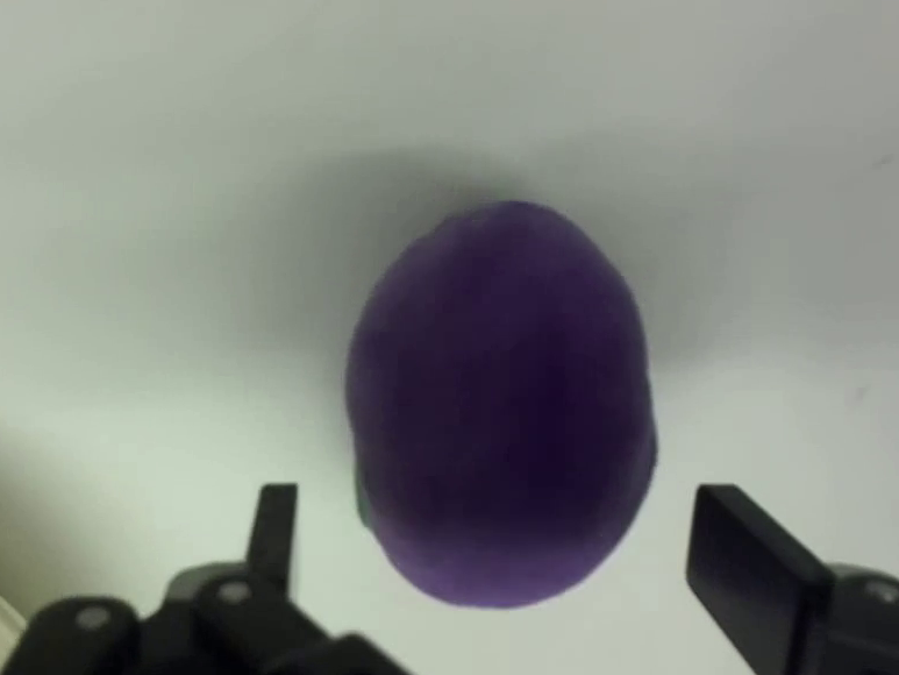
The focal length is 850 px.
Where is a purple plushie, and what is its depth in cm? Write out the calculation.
Location: (502, 403)
Edge pixels: (350, 424), (650, 388)
Size in pixels = sqrt((650 - 350)^2 + (424 - 388)^2) = 302 px
Actual size ≈ 5.8 cm
Depth = focal length * actual size / size in pixels = 850 * 5.8 / 302 = 16.3 cm
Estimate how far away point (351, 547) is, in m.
0.238
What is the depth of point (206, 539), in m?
0.238
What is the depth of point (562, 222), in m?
0.170
